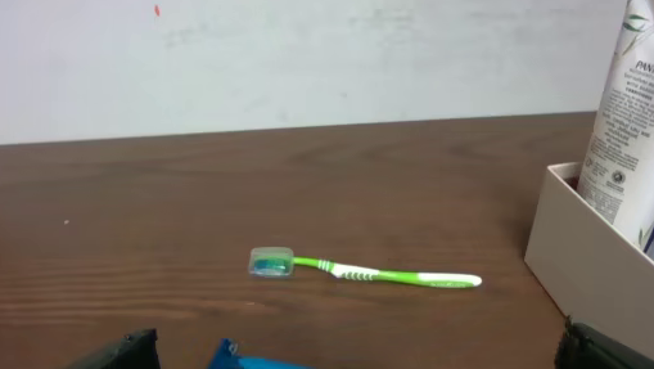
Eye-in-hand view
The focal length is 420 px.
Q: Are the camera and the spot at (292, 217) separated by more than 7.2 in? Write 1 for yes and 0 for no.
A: 1
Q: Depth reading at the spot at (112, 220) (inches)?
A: Around 17.1 in
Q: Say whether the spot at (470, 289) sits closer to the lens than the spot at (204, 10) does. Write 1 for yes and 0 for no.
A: 1
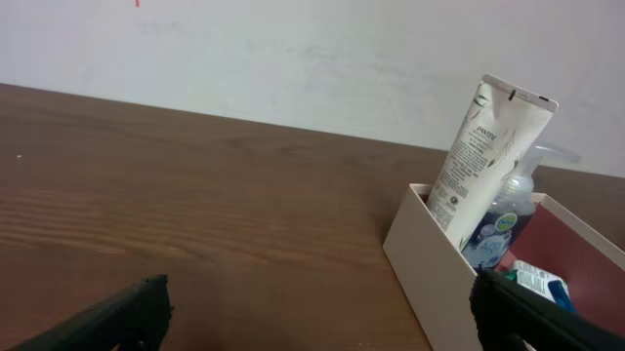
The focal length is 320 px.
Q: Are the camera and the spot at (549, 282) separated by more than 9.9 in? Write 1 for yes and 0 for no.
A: 1
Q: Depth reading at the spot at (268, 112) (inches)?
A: Around 23.3 in
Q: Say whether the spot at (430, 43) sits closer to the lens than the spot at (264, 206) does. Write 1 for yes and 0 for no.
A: 0
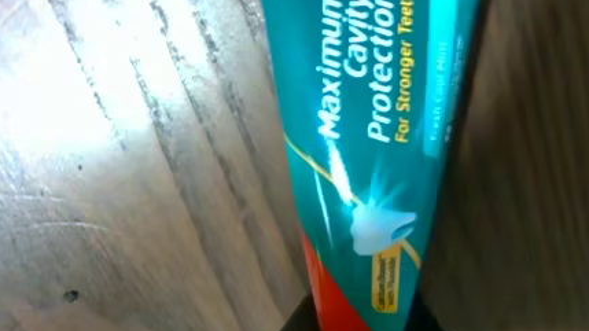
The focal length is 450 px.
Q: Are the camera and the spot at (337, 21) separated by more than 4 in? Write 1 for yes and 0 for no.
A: 0
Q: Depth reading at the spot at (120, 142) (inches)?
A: Around 3.3 in
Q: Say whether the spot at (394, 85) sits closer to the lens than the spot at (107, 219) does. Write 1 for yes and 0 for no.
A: 1
